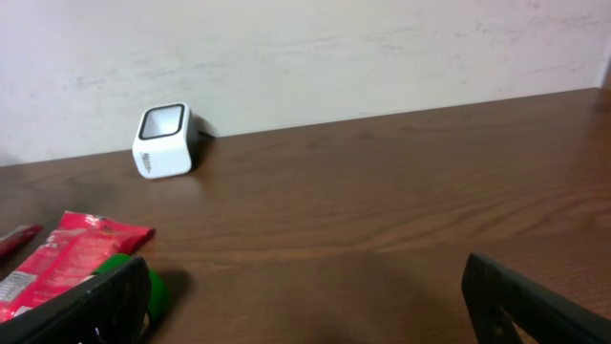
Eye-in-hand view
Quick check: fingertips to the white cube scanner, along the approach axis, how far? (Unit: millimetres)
379 mm
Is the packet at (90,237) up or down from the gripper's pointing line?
down
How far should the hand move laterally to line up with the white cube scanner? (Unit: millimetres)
218 mm left
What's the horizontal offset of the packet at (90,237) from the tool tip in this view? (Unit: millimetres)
237 mm left
